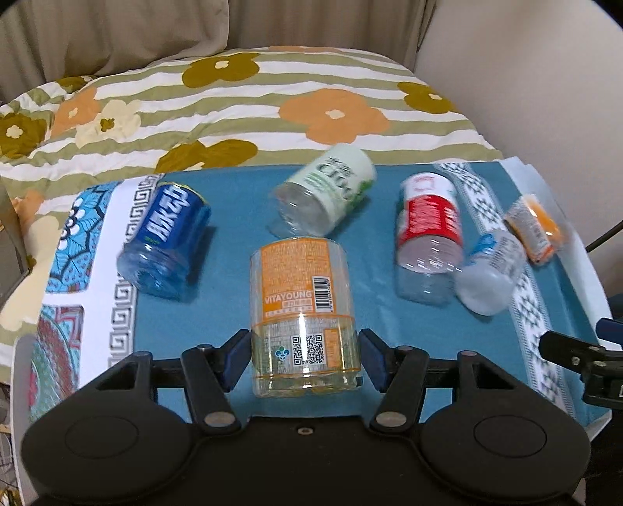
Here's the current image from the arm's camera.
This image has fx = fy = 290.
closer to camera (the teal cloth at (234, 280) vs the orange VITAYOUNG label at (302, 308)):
The orange VITAYOUNG label
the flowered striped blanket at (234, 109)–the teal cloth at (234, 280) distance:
615 mm
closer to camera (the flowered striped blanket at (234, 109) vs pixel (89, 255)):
Pixel (89, 255)
